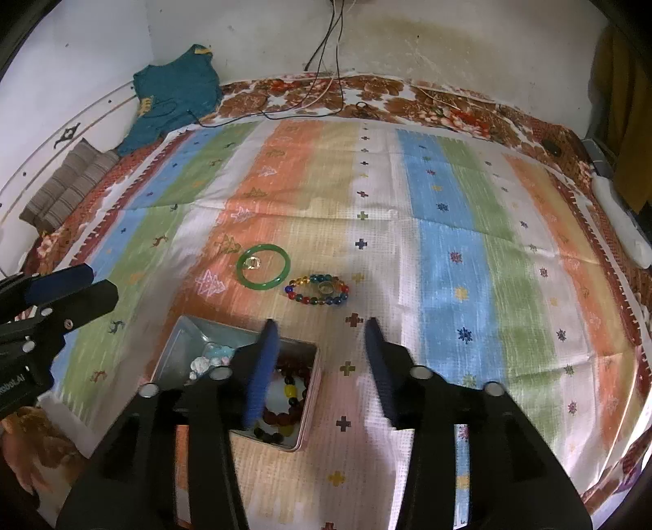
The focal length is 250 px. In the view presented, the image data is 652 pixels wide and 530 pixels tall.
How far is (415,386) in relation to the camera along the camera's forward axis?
71mm

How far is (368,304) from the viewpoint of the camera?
0.937 ft

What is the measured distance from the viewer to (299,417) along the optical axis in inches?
8.22

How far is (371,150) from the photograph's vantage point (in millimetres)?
507

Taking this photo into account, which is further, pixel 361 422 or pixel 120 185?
pixel 120 185

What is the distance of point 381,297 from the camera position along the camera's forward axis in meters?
0.290

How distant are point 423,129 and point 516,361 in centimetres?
63.0

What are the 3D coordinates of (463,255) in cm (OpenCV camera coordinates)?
(20.1, -1.6, 32.7)

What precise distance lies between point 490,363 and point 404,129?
608mm

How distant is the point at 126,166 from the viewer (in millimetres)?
556

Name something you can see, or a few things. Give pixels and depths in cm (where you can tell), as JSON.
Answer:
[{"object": "small blurred trinket", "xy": [254, 263], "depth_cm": 32.9}, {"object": "multicoloured bead bracelet", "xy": [318, 290]}]

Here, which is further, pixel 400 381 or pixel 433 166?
pixel 433 166

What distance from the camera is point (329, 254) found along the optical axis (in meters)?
0.337

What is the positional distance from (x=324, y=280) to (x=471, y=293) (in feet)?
0.644

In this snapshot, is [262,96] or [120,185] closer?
[120,185]

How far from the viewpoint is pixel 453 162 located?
1.623 ft

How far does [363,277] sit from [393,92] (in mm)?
763

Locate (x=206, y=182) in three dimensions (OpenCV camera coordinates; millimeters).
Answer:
(-241, -172, 451)
